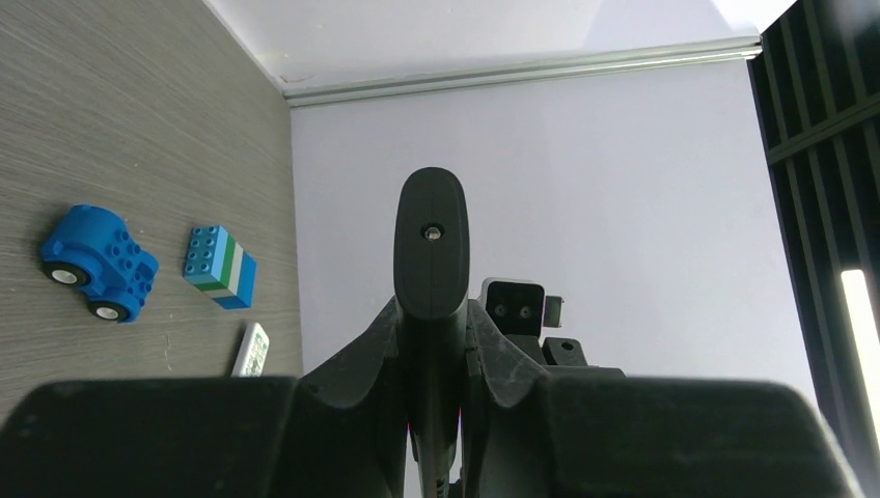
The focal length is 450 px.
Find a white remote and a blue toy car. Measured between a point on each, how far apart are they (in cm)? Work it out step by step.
White remote: pixel (254, 342), depth ≈ 59.0 cm
Blue toy car: pixel (95, 259), depth ≈ 33.1 cm
Difference across the image ≈ 11.6 cm
Depth difference = 59.0 − 33.1 = 25.9 cm
Straight-line distance = √(difference across the image² + depth difference²) = √(11.6² + 25.9²) = 28.4 cm
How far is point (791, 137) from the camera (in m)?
2.26
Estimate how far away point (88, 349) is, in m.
0.35
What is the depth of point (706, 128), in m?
0.88
